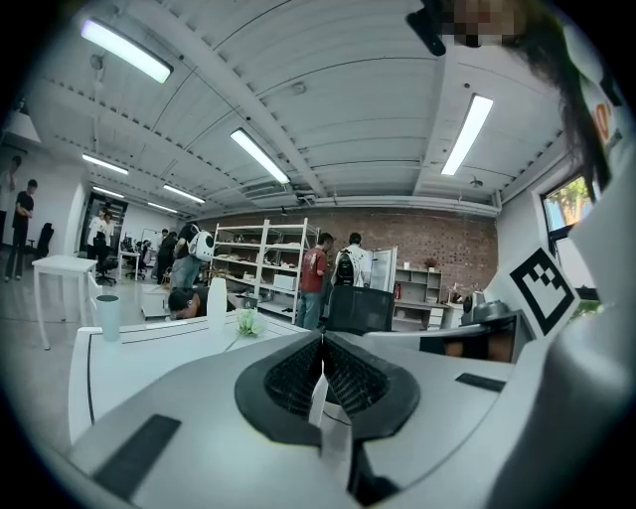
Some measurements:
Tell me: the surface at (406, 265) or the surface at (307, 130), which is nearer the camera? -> surface at (307, 130)
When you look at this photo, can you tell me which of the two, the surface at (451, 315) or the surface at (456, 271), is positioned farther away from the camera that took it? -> surface at (456, 271)
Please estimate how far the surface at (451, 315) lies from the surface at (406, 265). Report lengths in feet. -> 3.8
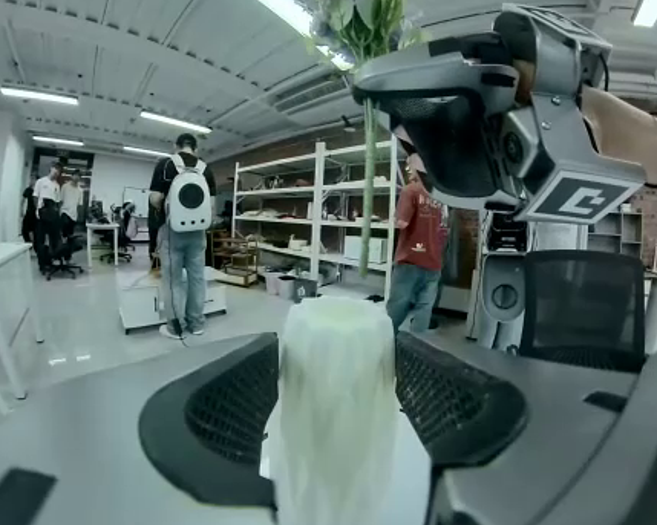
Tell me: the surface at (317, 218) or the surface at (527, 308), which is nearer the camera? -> surface at (527, 308)
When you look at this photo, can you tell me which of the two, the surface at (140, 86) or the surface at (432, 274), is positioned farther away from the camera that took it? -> surface at (140, 86)
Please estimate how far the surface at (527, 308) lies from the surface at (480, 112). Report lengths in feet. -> 2.7
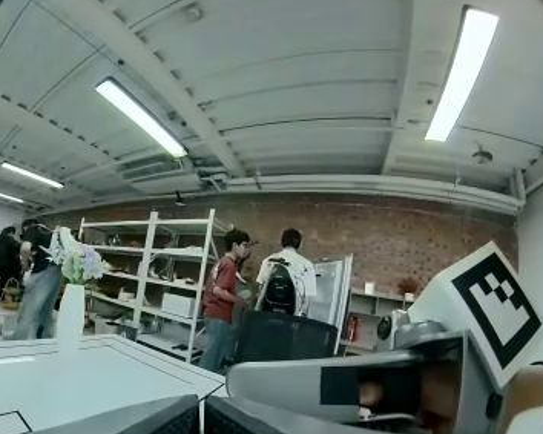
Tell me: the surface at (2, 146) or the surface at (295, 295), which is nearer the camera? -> surface at (295, 295)
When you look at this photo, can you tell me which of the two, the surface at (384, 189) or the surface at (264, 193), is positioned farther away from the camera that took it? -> surface at (264, 193)
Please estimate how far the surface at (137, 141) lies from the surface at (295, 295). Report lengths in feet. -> 9.4
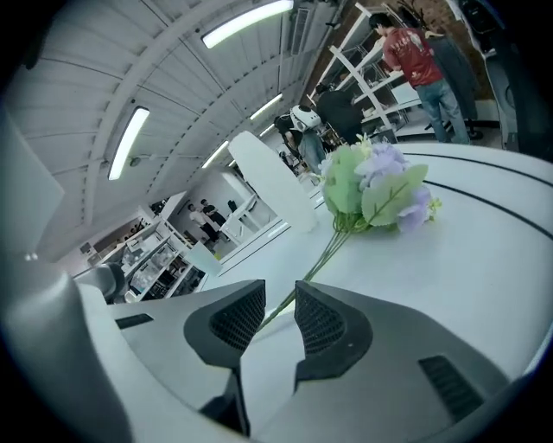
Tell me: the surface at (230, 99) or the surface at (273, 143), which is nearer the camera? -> surface at (230, 99)
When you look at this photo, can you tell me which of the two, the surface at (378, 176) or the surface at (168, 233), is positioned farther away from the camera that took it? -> surface at (168, 233)
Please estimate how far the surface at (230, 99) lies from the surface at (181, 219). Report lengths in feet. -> 15.6
